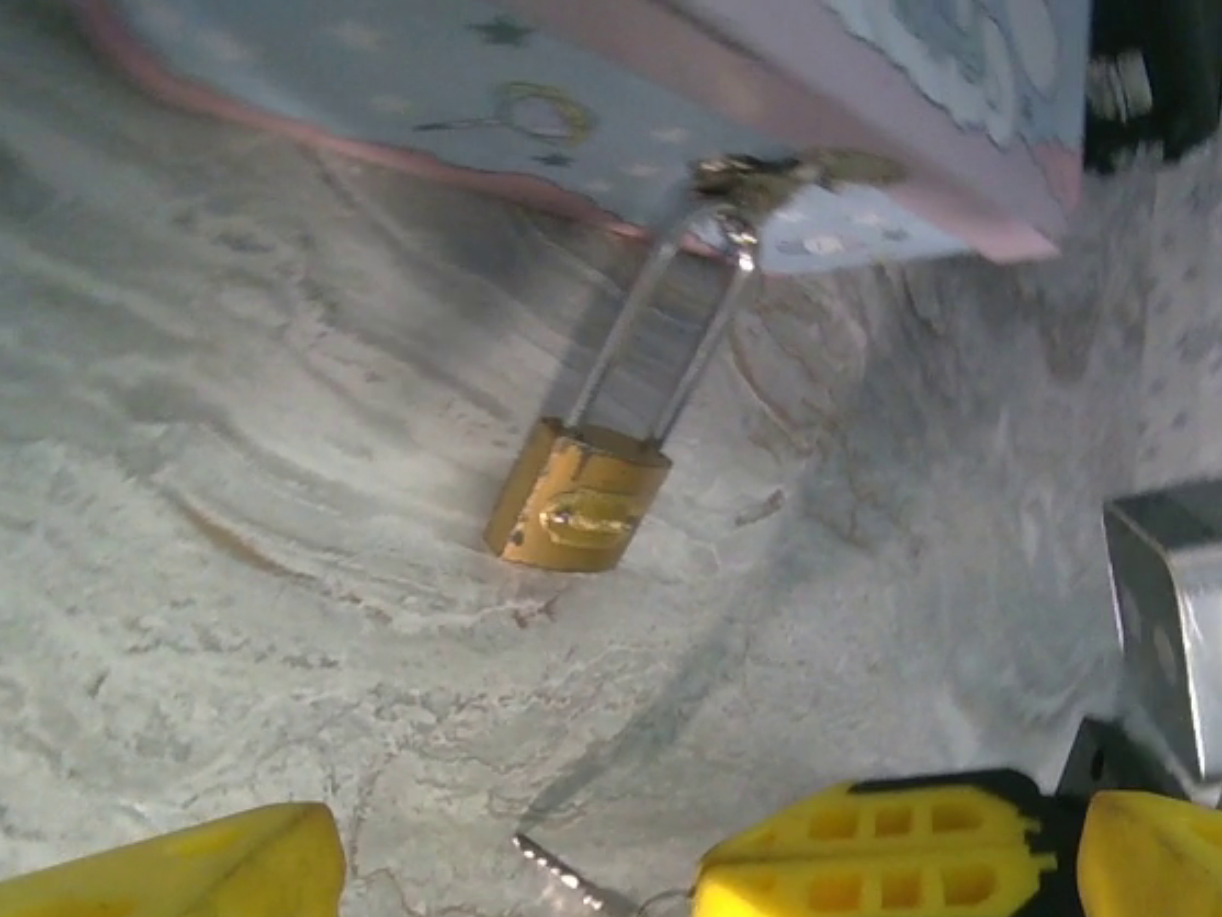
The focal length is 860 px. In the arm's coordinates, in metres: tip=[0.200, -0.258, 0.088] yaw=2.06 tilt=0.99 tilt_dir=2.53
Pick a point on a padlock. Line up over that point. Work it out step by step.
Padlock: at (575, 496)
Going straight down, the gripper lands at: (329, 723)
Error right in the picture: about 0.037 m
Error up in the picture: about 0.036 m
Picture right, in the arm's axes = (cos(yaw), sin(yaw)) = (cos(2.06), sin(2.06)) = (-0.470, 0.883)
Picture up, in the arm's axes = (-sin(yaw), cos(yaw)) = (-0.883, -0.470)
Move = error right * picture right + error up * picture up = 0.037 * (-0.470, 0.883) + 0.036 * (-0.883, -0.470) = (-0.049, 0.016) m
New position = tip + move = (0.200, -0.258) + (-0.049, 0.016) = (0.151, -0.242) m
Distance to move = sqrt((-0.049)^2 + 0.016^2) = 0.052 m
Already lined up (within 0.02 m)? 0.052 >= 0.02, so no
